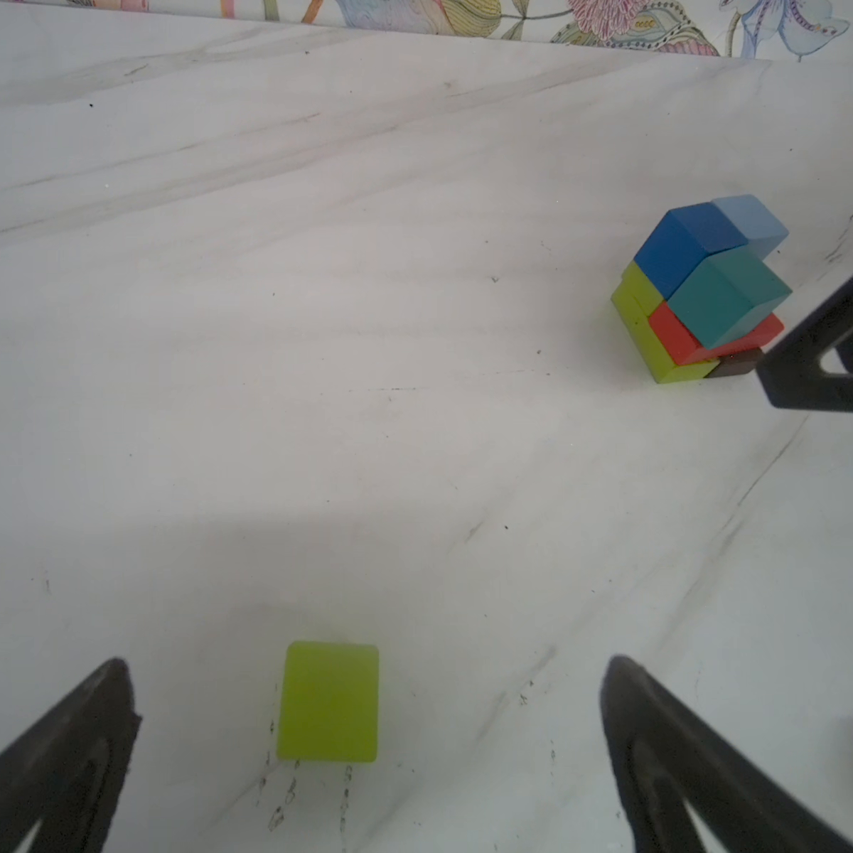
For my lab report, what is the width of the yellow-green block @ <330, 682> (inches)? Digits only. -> 1.2
